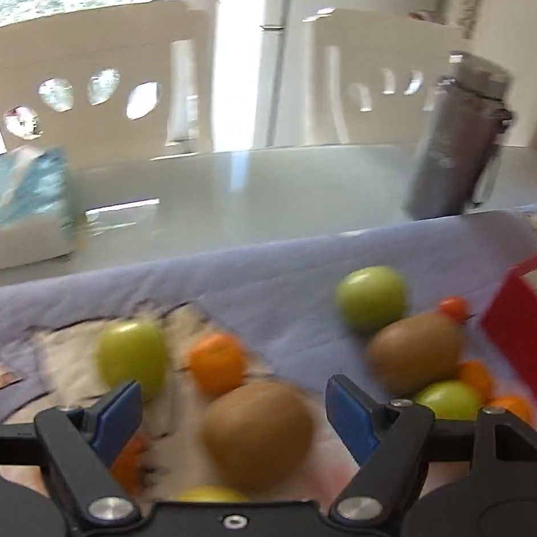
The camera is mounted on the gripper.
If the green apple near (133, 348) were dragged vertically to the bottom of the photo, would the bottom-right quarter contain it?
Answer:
no
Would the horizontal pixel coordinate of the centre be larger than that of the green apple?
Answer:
yes
